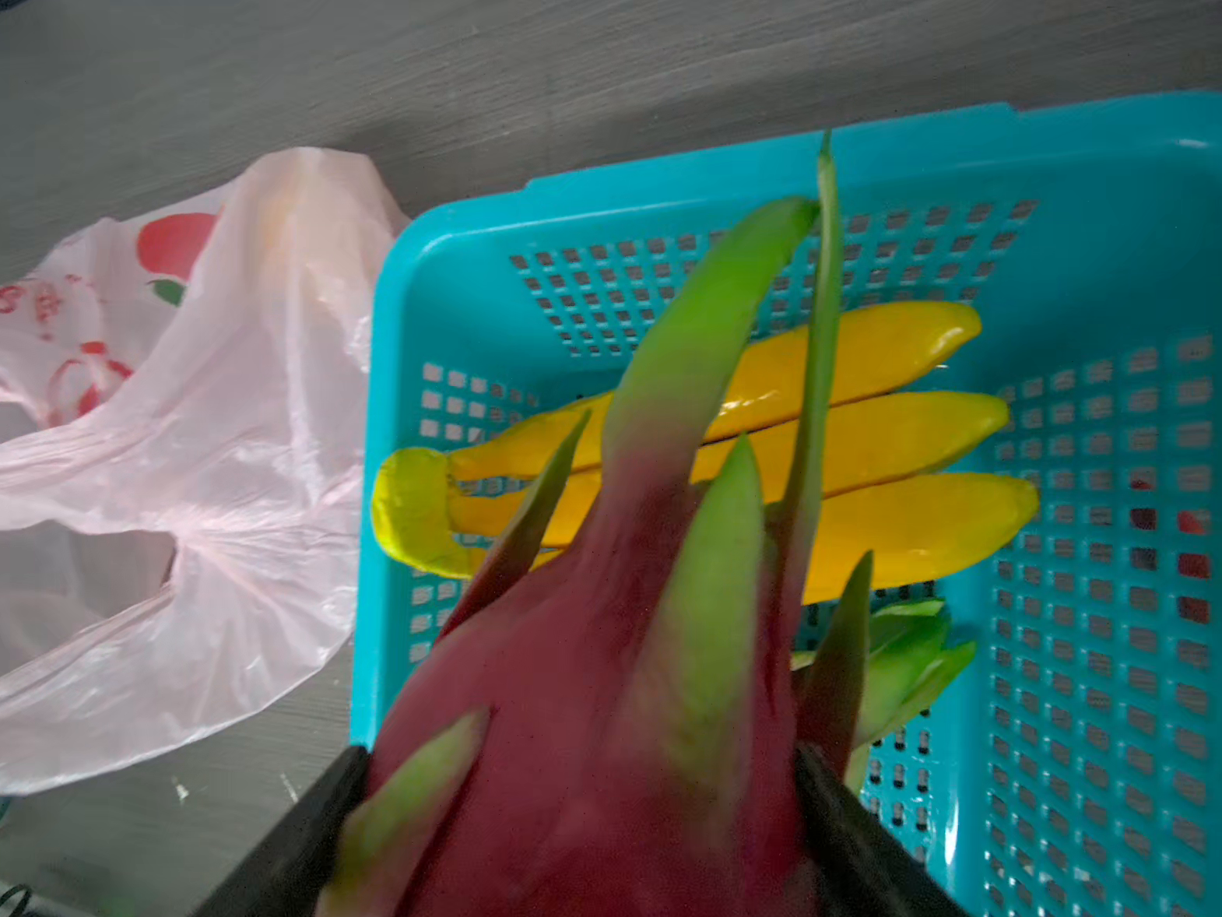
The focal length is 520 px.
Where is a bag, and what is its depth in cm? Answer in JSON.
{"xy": [112, 504], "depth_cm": 21.8}
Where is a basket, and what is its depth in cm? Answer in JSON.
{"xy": [1118, 783], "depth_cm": 15.3}
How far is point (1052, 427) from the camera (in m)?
0.180
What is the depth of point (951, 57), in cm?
23.1
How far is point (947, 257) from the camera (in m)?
0.171
